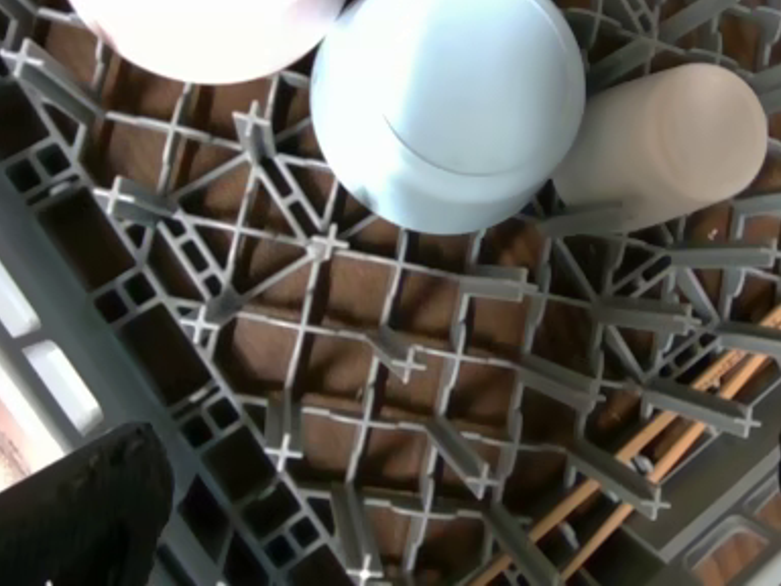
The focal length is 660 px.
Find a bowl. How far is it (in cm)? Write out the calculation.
Location: (450, 86)
Edges: (355, 2), (540, 186)
Size in the image = √((540 - 355)² + (186 - 2)²) = 261 px
Actual size ≈ 10.1 cm
Depth = focal length · actual size / size in the image = 660 · 10.1 / 261 = 25.5 cm
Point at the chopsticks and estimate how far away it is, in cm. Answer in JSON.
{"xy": [682, 442], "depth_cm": 34.8}
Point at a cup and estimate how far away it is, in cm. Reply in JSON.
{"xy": [664, 149], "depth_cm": 26.5}
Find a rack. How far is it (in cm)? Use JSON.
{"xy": [318, 241], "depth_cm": 31.2}
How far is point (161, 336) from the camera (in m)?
0.302
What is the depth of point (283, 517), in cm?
30.2
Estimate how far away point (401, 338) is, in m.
0.322
